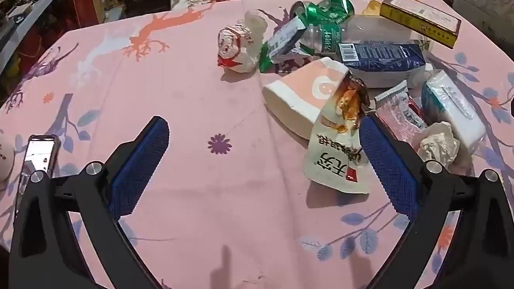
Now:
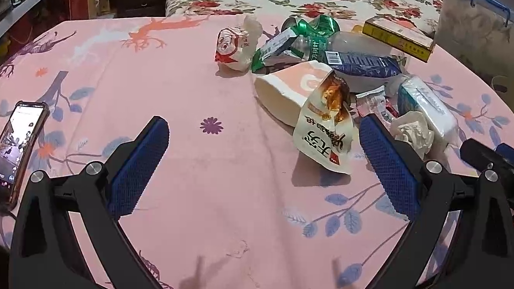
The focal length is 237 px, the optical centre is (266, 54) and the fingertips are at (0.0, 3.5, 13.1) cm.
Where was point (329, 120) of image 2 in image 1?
[345, 133]
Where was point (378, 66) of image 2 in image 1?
[400, 58]
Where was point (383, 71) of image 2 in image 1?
[405, 63]
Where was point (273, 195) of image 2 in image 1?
[287, 220]
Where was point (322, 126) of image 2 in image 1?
[337, 143]
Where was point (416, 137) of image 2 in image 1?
[440, 155]
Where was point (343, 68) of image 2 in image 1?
[360, 65]
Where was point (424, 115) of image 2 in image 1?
[450, 126]
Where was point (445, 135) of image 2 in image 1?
[471, 145]
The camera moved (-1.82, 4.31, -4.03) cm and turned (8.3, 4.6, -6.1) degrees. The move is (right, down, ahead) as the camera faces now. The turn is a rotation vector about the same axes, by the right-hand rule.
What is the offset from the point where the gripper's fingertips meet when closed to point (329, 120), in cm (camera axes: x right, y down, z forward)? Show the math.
Match in image 1: (345, 133)
Lens distortion: small
Without the rotation = (345, 133) rotated by (-8.3, -4.6, 6.1) degrees = (318, 179)
Shift in y = 179 − 120 = 59 px
Pixels from centre = 179 − 54 = 125 px
Depth = (focal length × move down − pixels from centre × move ahead) ÷ shift = (237 × 4.31 − 125 × (-4.03)) ÷ 59 = (1021.47 − (-503.75)) ÷ 59 = 1525.22 ÷ 59 = 25.9 cm
Right of the camera ≈ 7.2 cm
Down from the camera ≈ 7.6 cm
From the fingertips = (right, down, depth) − fingertips = (7.2, 7.6, 25.9) − (0.0, 3.5, 13.1) = (7.2, 4.1, 12.8) cm
Between the fingers? no
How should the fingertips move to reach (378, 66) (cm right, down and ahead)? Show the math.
Match in image 1: (400, 58)
Lens distortion: large, but it has little effect on this depth
Without the rotation = (400, 58) rotated by (-8.3, -4.6, 6.1) degrees = (375, 105)
Shift in y = 105 − 66 = 39 px
Pixels from centre = 105 − 54 = 51 px
Depth = (focal length × move down − pixels from centre × move ahead) ÷ shift = (237 × 4.31 − 51 × (-4.03)) ÷ 39 = (1021.47 − (-205.53)) ÷ 39 = 1227 ÷ 39 = 31.5 cm
Right of the camera ≈ 16.2 cm
Down from the camera ≈ 1.7 cm
From the fingertips = (right, down, depth) − fingertips = (16.2, 1.7, 31.5) − (0.0, 3.5, 13.1) = (16.2, -1.8, 18.4) cm
Between the fingers? no
